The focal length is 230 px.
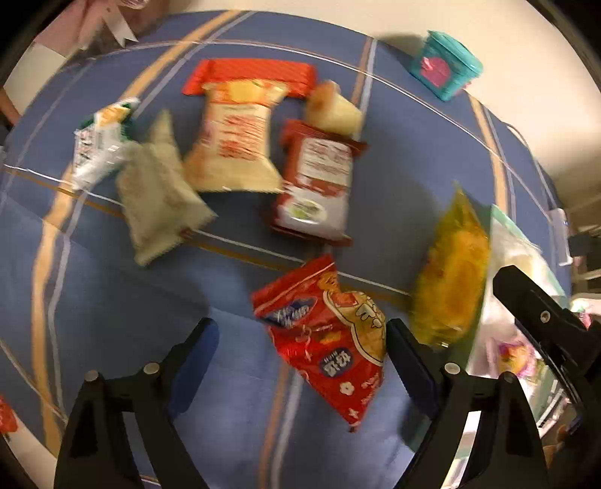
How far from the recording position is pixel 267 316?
0.099 meters

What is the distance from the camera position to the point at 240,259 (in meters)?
0.136

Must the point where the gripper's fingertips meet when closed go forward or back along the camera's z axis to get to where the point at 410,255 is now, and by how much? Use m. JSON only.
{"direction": "forward", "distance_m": 0.025}

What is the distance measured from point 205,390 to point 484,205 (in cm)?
29.8

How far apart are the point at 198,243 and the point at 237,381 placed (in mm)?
88

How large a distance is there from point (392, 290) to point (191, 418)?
0.527ft

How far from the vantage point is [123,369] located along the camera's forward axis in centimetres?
10.7

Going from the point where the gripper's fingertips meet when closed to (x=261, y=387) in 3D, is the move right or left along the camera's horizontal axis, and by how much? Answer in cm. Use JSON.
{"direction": "left", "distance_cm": 2.3}

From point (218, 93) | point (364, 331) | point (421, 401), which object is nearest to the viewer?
point (421, 401)

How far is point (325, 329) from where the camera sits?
0.318 feet

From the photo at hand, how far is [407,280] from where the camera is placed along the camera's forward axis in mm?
152

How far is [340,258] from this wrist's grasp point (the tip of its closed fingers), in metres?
0.046

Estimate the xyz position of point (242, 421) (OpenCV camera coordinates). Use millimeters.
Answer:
(-36, 103, 117)

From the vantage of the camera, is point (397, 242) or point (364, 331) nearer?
point (364, 331)

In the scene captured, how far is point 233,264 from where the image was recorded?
0.134m

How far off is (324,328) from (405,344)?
36 mm

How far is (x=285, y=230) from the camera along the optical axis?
0.130 meters

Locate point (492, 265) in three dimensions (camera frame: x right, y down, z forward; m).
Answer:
(0.190, 0.007, 0.169)

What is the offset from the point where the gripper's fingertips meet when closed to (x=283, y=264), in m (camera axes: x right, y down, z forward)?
(-0.010, -0.031, 0.009)

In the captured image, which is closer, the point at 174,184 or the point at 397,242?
the point at 174,184

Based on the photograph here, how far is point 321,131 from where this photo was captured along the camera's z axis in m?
0.135

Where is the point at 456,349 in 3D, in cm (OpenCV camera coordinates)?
(12.1, 7.0, 13.8)

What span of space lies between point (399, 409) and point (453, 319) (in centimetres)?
8.0

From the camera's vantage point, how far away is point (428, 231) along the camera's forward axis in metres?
0.162

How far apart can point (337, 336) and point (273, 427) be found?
85mm

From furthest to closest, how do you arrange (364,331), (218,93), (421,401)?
(218,93) → (364,331) → (421,401)

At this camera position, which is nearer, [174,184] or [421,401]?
[421,401]
